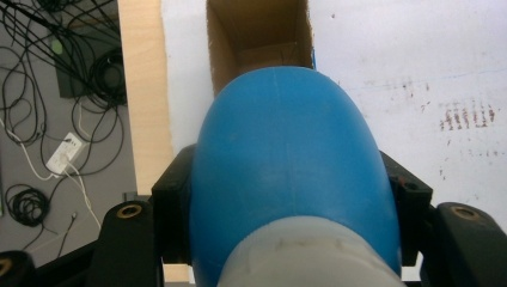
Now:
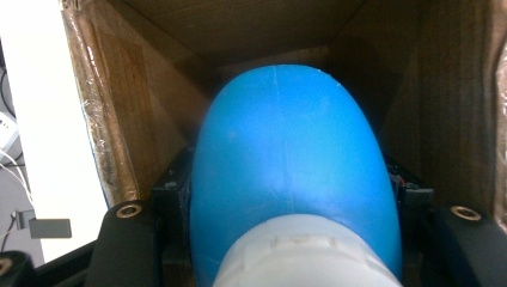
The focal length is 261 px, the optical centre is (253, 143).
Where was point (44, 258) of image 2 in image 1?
hidden
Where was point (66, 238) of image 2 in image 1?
hidden
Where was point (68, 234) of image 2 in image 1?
hidden
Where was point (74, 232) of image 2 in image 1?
hidden
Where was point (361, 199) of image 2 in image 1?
moved
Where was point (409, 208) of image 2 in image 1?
on the gripper
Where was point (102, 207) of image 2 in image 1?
hidden
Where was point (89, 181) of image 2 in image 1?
hidden
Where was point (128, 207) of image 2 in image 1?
on the gripper
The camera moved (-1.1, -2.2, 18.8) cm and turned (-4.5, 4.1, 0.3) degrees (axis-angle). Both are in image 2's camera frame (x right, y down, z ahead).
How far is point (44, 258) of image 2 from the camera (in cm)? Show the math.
Match in image 1: hidden, so can't triangulate
Depth ~ 28.4 cm
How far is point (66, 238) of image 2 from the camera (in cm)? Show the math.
Match in image 1: hidden, so can't triangulate
Depth ~ 27.5 cm
